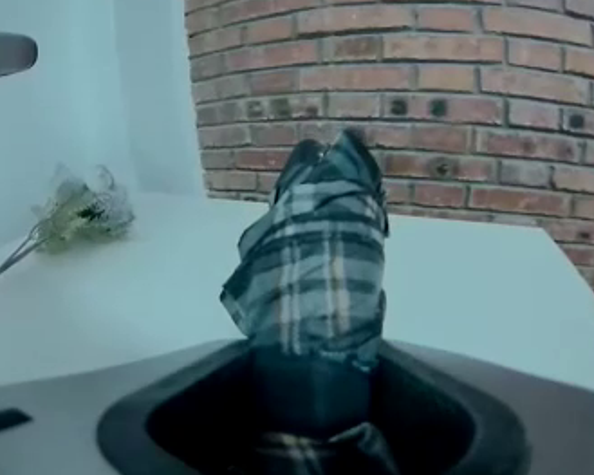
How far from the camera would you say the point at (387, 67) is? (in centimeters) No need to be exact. 46
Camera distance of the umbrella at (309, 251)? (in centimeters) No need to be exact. 9
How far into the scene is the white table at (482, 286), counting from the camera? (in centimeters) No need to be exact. 23
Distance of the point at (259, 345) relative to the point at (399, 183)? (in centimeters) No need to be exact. 54
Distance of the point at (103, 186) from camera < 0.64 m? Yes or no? Yes.
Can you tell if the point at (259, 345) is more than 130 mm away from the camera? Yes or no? No.
